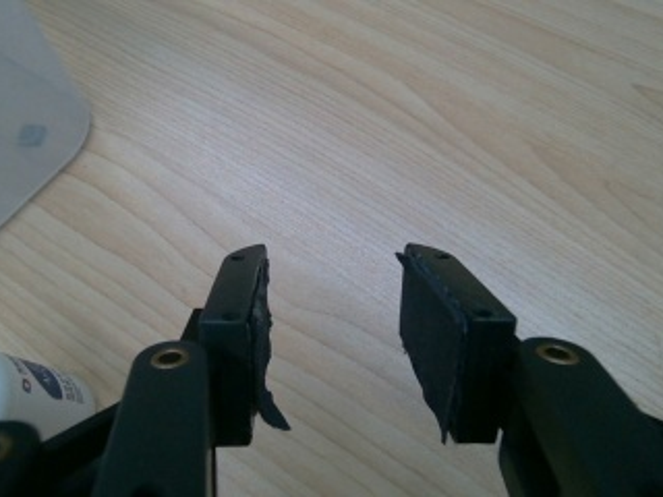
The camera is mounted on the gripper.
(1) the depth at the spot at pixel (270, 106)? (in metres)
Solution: Looks like 0.201 metres.
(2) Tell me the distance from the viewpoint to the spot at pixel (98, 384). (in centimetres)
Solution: Looks like 15.0 centimetres.
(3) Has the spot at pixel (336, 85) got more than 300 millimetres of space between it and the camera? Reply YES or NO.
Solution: NO
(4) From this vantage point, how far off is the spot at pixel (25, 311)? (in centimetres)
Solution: It's roughly 16.0 centimetres from the lens.
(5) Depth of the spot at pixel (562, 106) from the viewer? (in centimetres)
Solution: It's about 20.4 centimetres away.
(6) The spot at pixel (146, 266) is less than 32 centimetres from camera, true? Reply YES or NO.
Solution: YES
